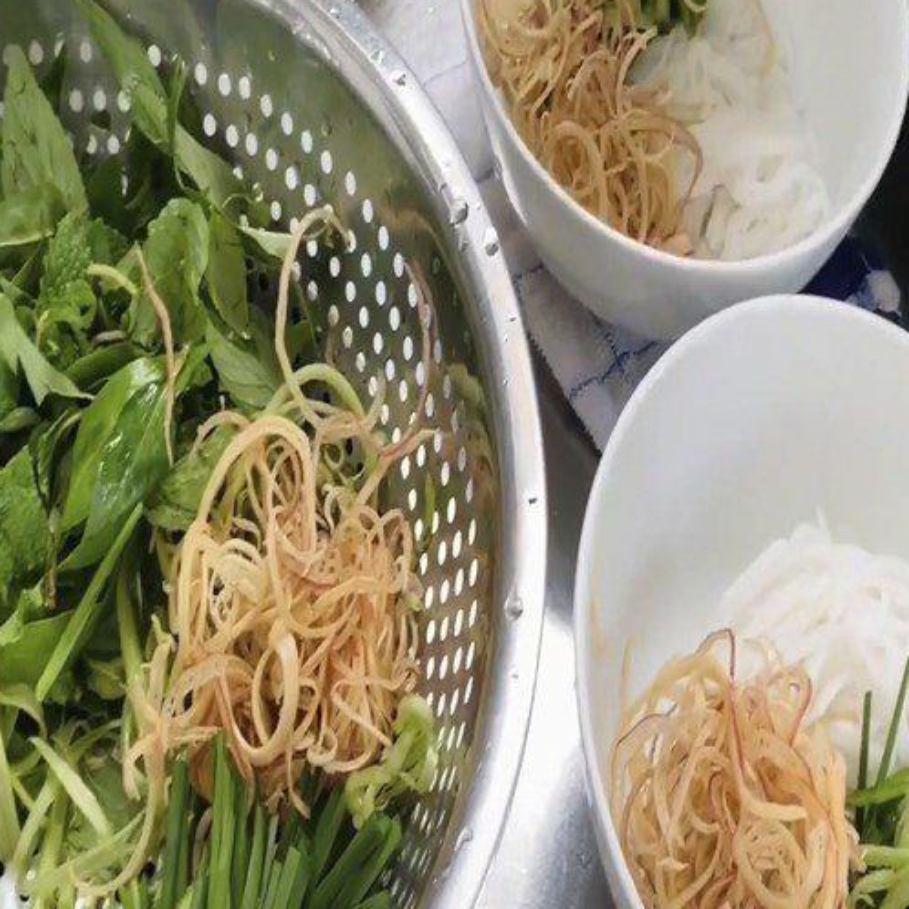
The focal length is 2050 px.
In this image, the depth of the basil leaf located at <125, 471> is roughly 20.0 inches.
